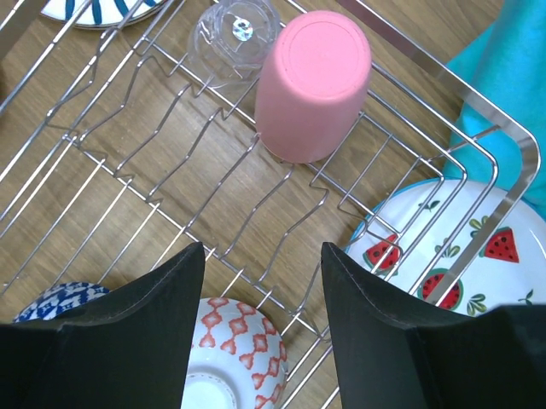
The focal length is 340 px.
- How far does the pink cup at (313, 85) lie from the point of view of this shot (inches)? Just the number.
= 7.0
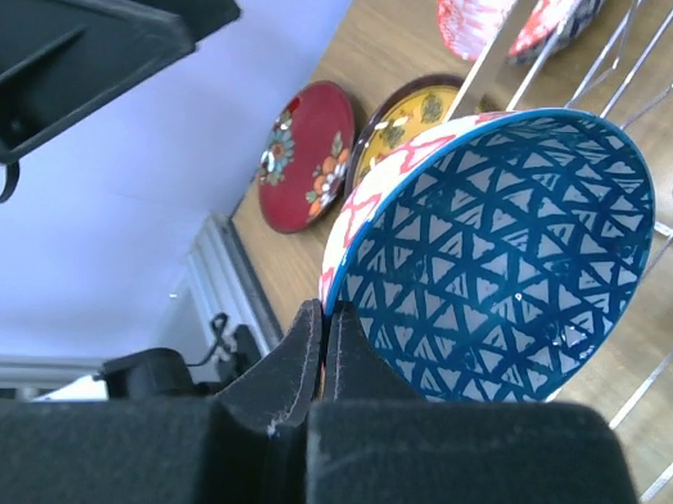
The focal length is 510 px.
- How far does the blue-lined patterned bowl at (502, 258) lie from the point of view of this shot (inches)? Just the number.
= 7.6
